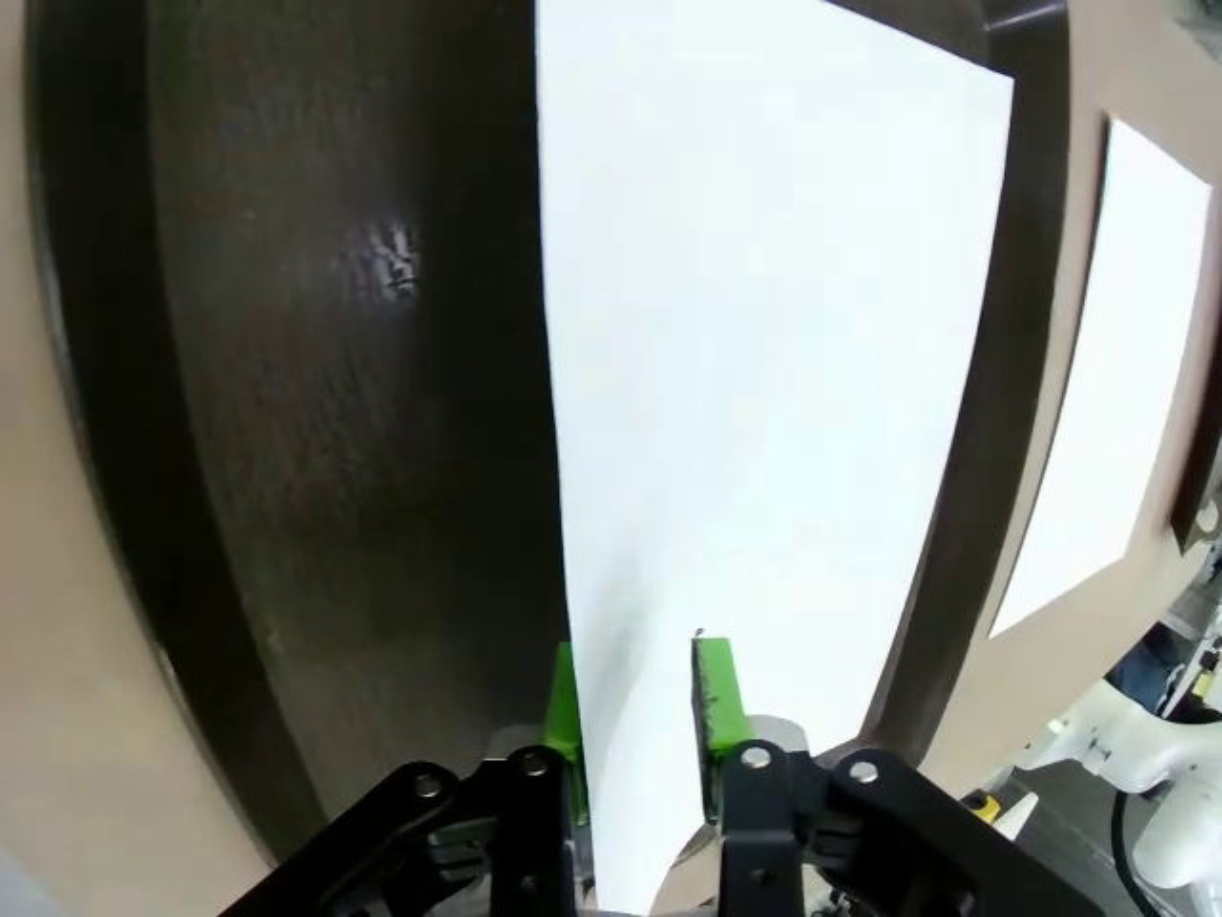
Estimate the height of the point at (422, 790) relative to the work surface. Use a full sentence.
The point at (422, 790) is 0.076 m above the work surface.
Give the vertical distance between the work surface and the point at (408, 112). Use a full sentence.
Measured up from the work surface, the point at (408, 112) is at 0.000 m.
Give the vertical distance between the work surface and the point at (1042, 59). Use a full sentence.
The point at (1042, 59) is 0.017 m above the work surface.
